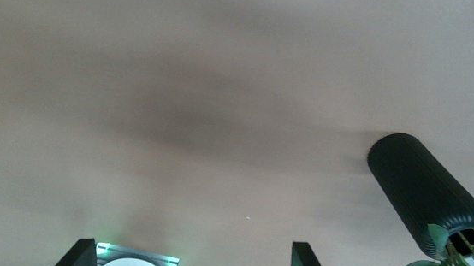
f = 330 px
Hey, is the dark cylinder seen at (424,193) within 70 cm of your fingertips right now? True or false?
True
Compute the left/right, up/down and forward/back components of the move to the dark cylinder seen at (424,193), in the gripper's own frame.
29.2 cm to the right, then 6.2 cm down, then 27.1 cm forward
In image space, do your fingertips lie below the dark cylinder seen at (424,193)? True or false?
True
